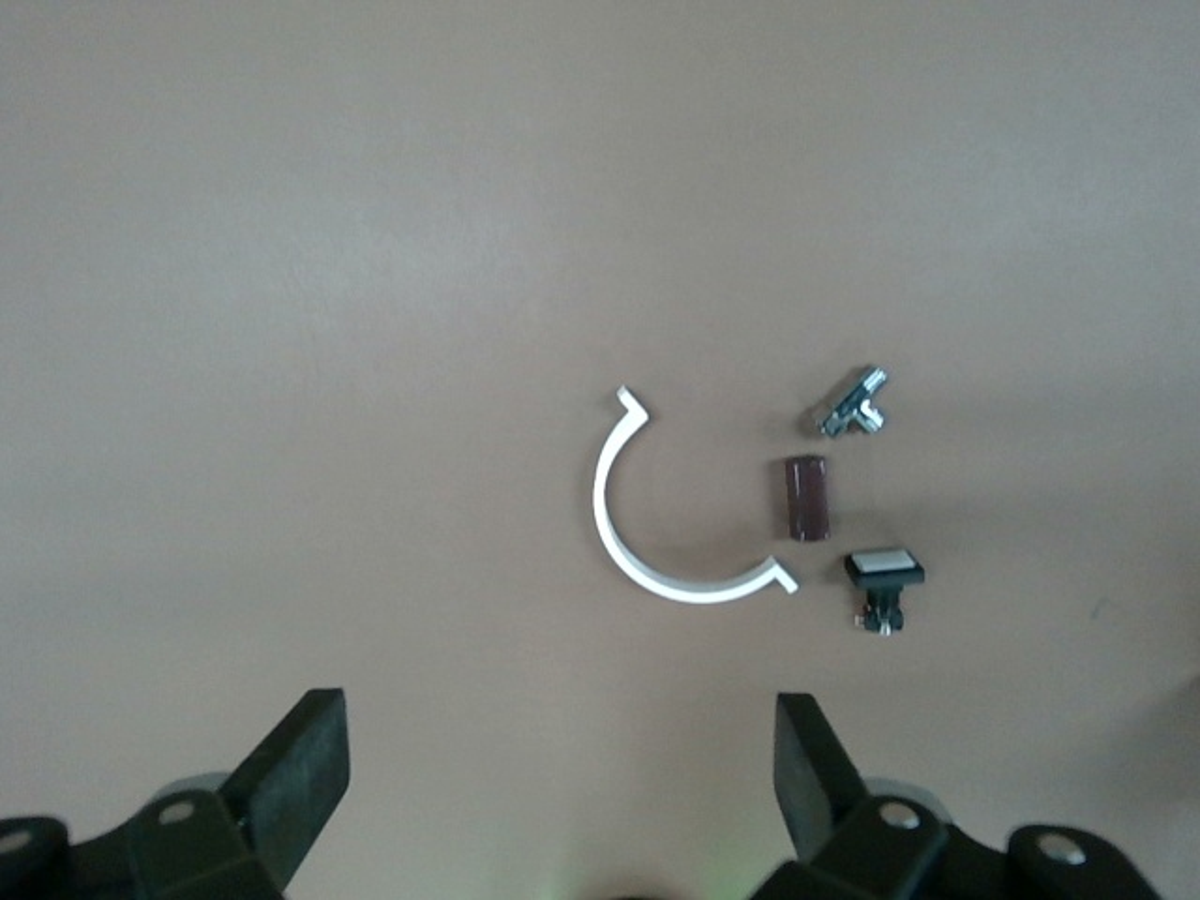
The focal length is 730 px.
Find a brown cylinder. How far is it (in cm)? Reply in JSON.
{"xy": [807, 497], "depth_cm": 53.4}
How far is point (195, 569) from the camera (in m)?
0.59
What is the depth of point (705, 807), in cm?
61.1
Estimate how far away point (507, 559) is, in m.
0.58
